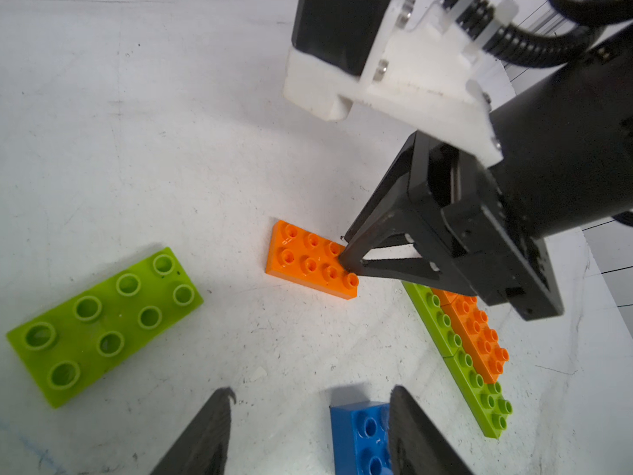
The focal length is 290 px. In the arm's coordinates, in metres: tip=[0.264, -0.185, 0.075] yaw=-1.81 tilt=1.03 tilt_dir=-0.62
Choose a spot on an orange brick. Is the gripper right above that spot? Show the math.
Orange brick: at (303, 255)
Spot straight below the gripper: (229, 393)
Offset right in the picture: about 0.035 m
Offset up in the picture: about 0.071 m
Picture right, in the arm's axes = (cos(yaw), sin(yaw)) = (cos(-1.81), sin(-1.81)) = (-0.237, -0.972)
Picture up, in the arm's axes = (-sin(yaw), cos(yaw)) = (0.972, -0.237)
Move = offset right * picture right + offset up * picture up = 0.035 * (-0.237, -0.972) + 0.071 * (0.972, -0.237) = (0.061, -0.051) m
New position = tip + move = (0.264, -0.185) + (0.061, -0.051) = (0.325, -0.236) m
Distance to move = sqrt(0.061^2 + (-0.051)^2) = 0.080 m
Lined up (within 0.02 m)? 0.080 >= 0.02, so no
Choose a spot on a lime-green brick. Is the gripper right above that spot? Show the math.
Lime-green brick: at (73, 343)
Spot straight below the gripper: (229, 393)
Offset right in the picture: about -0.067 m
Offset up in the picture: about 0.018 m
Picture right, in the arm's axes = (cos(yaw), sin(yaw)) = (cos(-1.81), sin(-1.81)) = (-0.237, -0.972)
Picture up, in the arm's axes = (-sin(yaw), cos(yaw)) = (0.972, -0.237)
Move = offset right * picture right + offset up * picture up = -0.067 * (-0.237, -0.972) + 0.018 * (0.972, -0.237) = (0.033, 0.061) m
New position = tip + move = (0.264, -0.185) + (0.033, 0.061) = (0.297, -0.124) m
Distance to move = sqrt(0.033^2 + 0.061^2) = 0.069 m
Lined up (within 0.02 m)? 0.069 >= 0.02, so no
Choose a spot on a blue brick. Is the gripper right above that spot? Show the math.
Blue brick: at (358, 420)
Spot straight below the gripper: (229, 393)
Offset right in the picture: about 0.063 m
Offset up in the picture: about -0.011 m
Picture right, in the arm's axes = (cos(yaw), sin(yaw)) = (cos(-1.81), sin(-1.81)) = (-0.237, -0.972)
Picture up, in the arm's axes = (-sin(yaw), cos(yaw)) = (0.972, -0.237)
Move = offset right * picture right + offset up * picture up = 0.063 * (-0.237, -0.972) + (-0.011) * (0.972, -0.237) = (-0.026, -0.059) m
New position = tip + move = (0.264, -0.185) + (-0.026, -0.059) = (0.238, -0.244) m
Distance to move = sqrt((-0.026)^2 + (-0.059)^2) = 0.064 m
Lined up (within 0.02 m)? 0.064 >= 0.02, so no
